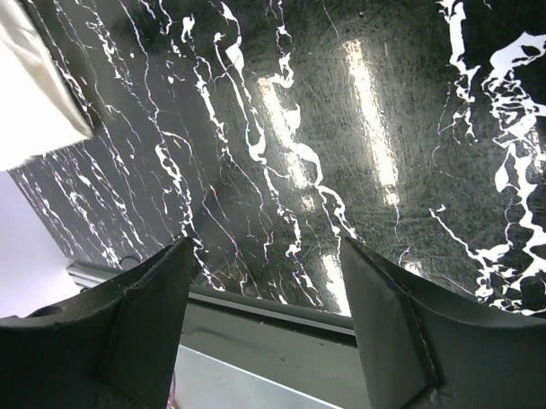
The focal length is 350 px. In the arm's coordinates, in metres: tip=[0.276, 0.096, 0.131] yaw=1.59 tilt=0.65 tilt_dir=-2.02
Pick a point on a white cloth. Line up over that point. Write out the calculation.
White cloth: at (30, 117)
Going straight down, the gripper lands at: (371, 141)
Gap right in the picture ≈ -0.397 m
Gap up in the picture ≈ -0.049 m (measured parallel to the ground, though from here the point appears above the landing spot)
Picture right, in the arm's axes = (cos(yaw), sin(yaw)) = (cos(1.59), sin(1.59)) = (-0.019, 1.000)
Picture up, in the arm's axes = (-sin(yaw), cos(yaw)) = (-1.000, -0.019)
Move = gap right * picture right + gap up * picture up = -0.397 * (-0.019, 1.000) + (-0.049) * (-1.000, -0.019) = (0.057, -0.396) m
Goal = tip + move = (0.276, 0.096) + (0.057, -0.396) = (0.333, -0.300) m
Length of the move = sqrt(0.057^2 + (-0.396)^2) = 0.400 m
Lined up before the move (within 0.02 m)? 0.400 >= 0.02, so no
